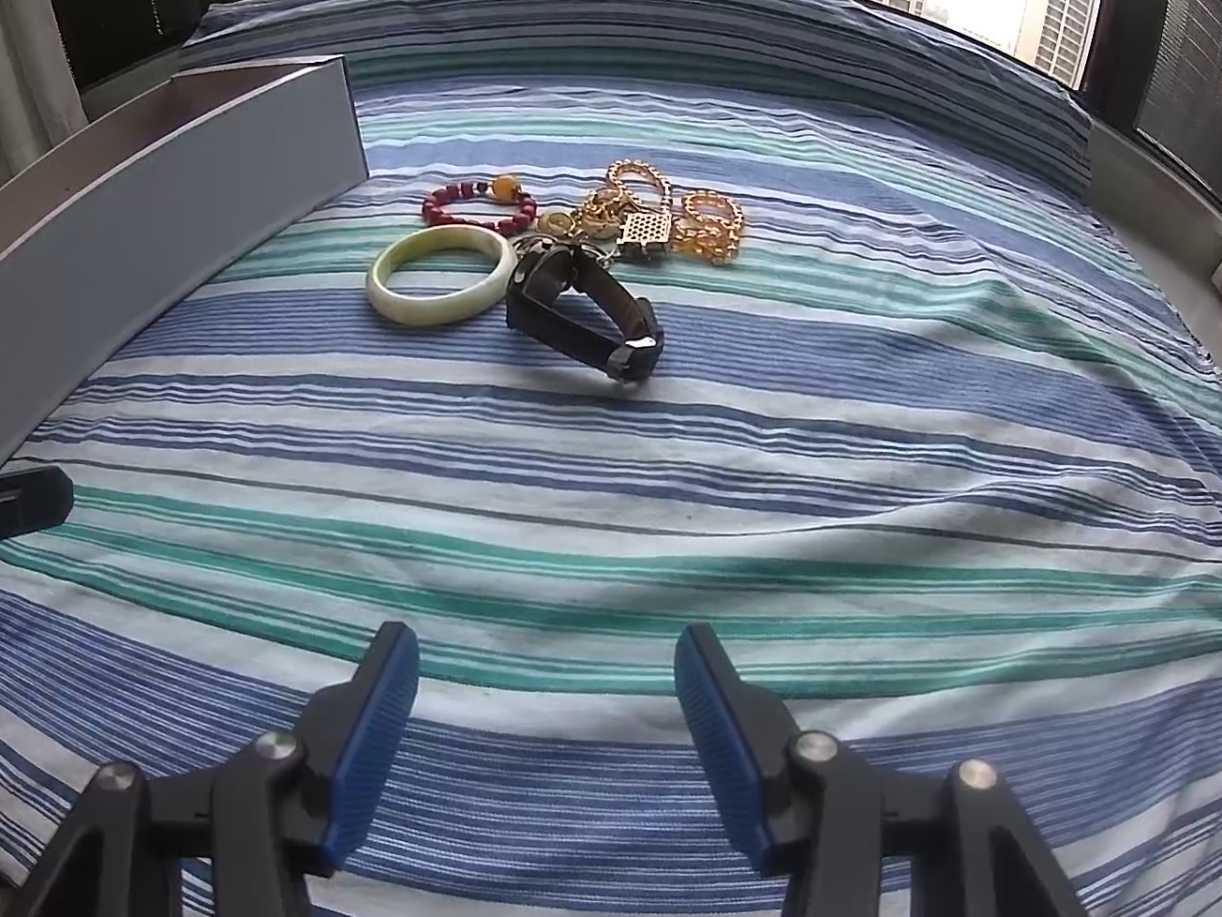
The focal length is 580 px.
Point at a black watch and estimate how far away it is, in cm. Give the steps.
Position in the image: (550, 270)
Endpoints: (513, 270), (663, 345)
Span in pixels = sqrt((663 - 513)^2 + (345 - 270)^2) = 168 px
Real span ≈ 7.1 cm
Distance = focal length * real span / span in pixels = 580 * 7.1 / 168 = 24.5 cm
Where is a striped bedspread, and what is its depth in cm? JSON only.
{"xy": [951, 481], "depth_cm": 20.3}
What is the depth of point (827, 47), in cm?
44.2
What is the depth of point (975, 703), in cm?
14.8
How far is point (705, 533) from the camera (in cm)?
19.7
